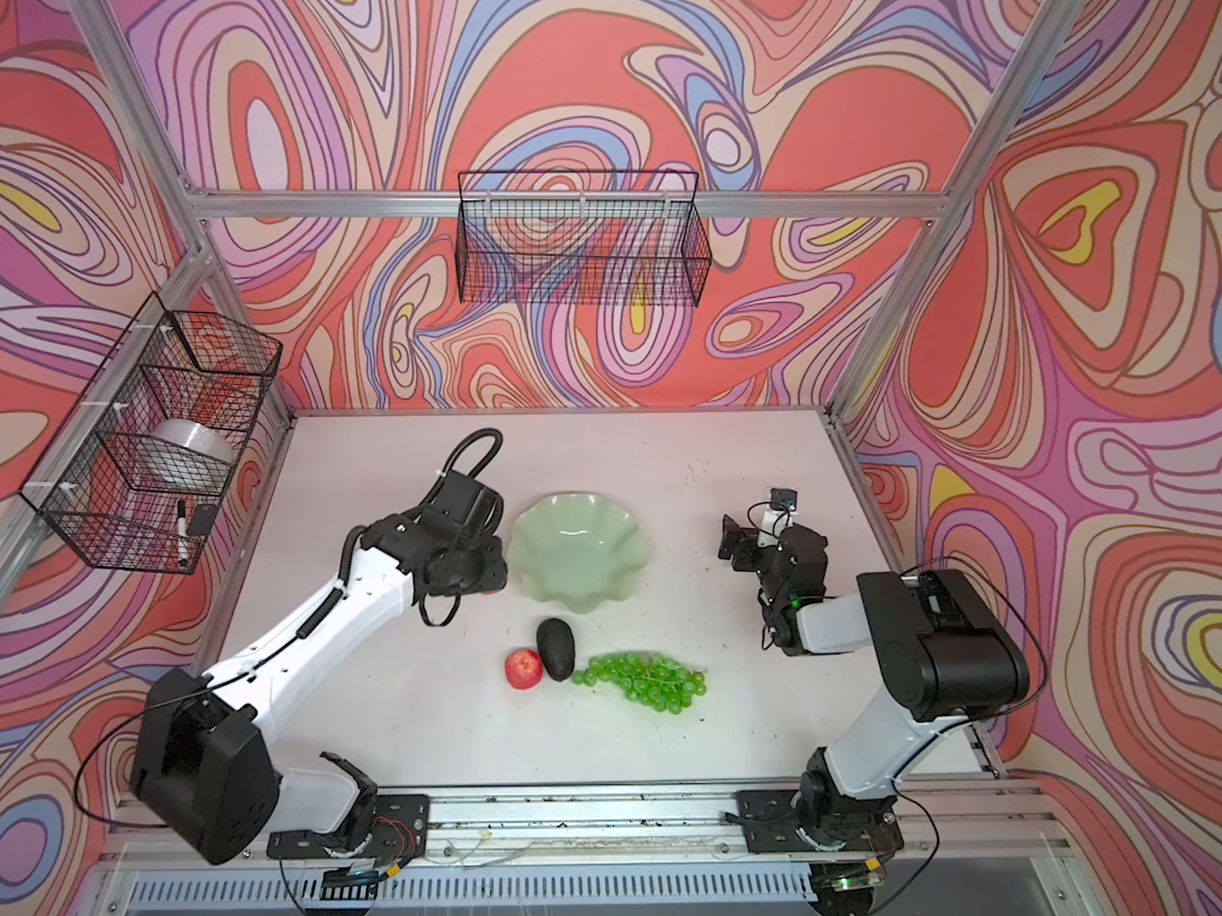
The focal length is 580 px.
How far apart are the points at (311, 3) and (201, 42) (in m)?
0.156
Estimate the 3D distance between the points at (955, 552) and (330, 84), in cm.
118.4
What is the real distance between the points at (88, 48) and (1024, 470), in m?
1.348
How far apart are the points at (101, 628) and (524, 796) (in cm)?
59.5
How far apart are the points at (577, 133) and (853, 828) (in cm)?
100.2
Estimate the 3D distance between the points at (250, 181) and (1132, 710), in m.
1.350
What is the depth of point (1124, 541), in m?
0.663
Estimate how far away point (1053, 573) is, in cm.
75.0
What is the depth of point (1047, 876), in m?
0.724
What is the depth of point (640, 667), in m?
0.849
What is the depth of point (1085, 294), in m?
0.712
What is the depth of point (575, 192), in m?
0.935
